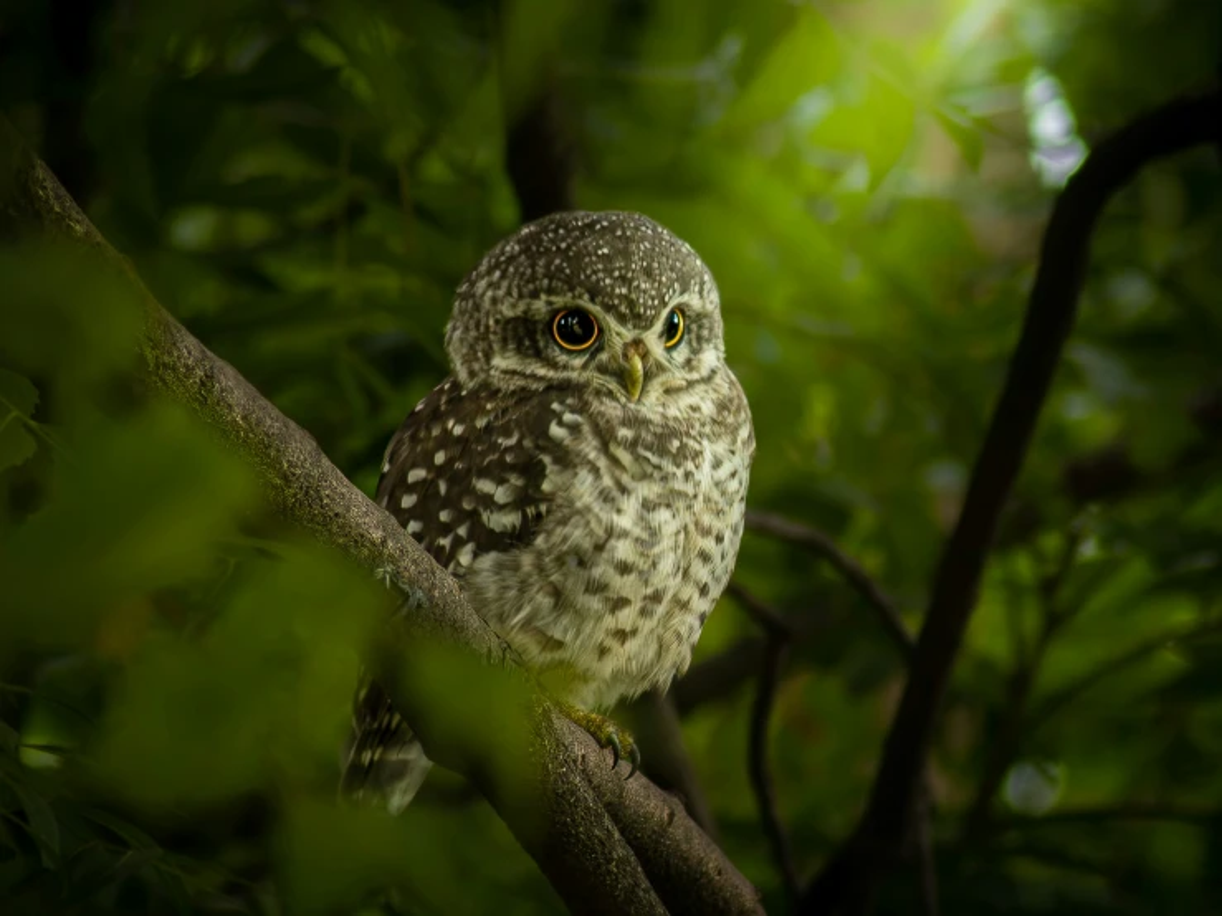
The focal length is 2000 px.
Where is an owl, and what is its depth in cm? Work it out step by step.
Pixel: (572, 470)
Opposite edges: (399, 807), (642, 217)
Span in pixels = sqrt((642 - 399)**2 + (807 - 217)**2) = 638 px
Physical span ~ 17.8 cm
Distance = focal length * physical span / span in pixels = 2000 * 17.8 / 638 = 55.8 cm
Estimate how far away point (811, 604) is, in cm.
73.3
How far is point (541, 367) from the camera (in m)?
0.57
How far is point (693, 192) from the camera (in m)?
0.64
